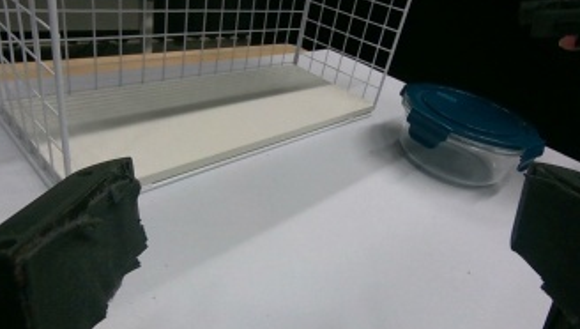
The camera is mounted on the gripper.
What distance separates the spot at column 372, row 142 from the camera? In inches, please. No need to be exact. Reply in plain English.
The spot at column 372, row 142 lies at roughly 18 inches from the camera.
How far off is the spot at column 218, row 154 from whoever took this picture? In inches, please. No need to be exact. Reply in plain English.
The depth of the spot at column 218, row 154 is 14 inches.
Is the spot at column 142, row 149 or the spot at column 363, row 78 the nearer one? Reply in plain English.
Looking at the spot at column 142, row 149 and the spot at column 363, row 78, what sits nearer the lens is the spot at column 142, row 149.
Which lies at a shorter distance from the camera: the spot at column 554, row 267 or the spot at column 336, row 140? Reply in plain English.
Of the spot at column 554, row 267 and the spot at column 336, row 140, the one in front from the camera's view is the spot at column 554, row 267.
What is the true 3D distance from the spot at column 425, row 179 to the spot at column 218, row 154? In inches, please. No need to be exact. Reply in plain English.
The straight-line distance between the spot at column 425, row 179 and the spot at column 218, row 154 is 9 inches.
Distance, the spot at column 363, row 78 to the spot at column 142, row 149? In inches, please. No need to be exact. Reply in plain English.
The 3D distance between the spot at column 363, row 78 and the spot at column 142, row 149 comes to 18 inches.
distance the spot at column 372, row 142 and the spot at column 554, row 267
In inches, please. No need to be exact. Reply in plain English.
The straight-line distance between the spot at column 372, row 142 and the spot at column 554, row 267 is 15 inches.
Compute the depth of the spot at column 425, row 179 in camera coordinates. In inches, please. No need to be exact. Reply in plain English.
The spot at column 425, row 179 appears at a camera distance of 16 inches.
